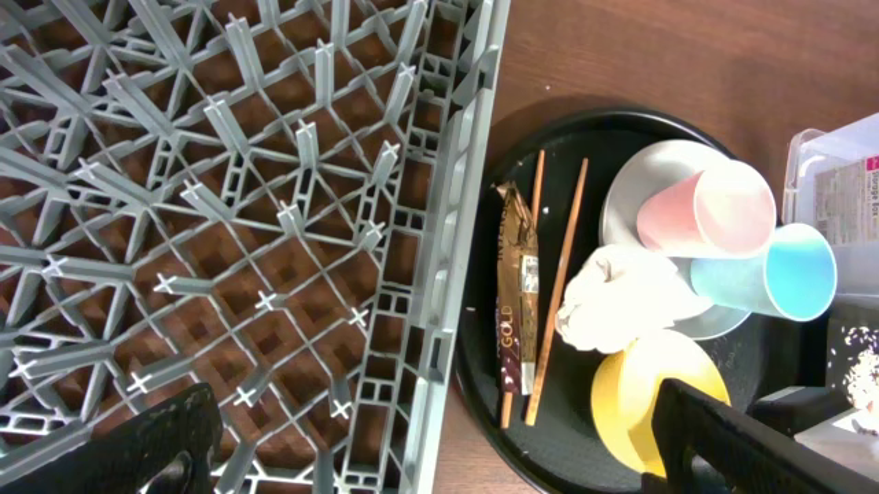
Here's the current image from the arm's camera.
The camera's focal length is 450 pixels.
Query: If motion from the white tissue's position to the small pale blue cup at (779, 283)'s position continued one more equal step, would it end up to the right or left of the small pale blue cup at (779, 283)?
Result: right
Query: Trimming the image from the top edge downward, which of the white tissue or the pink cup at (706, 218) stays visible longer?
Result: the white tissue
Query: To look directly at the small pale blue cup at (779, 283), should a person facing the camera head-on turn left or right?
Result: left
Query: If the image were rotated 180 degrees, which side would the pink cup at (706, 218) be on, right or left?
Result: left
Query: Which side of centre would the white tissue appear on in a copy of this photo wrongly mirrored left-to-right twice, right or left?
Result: right
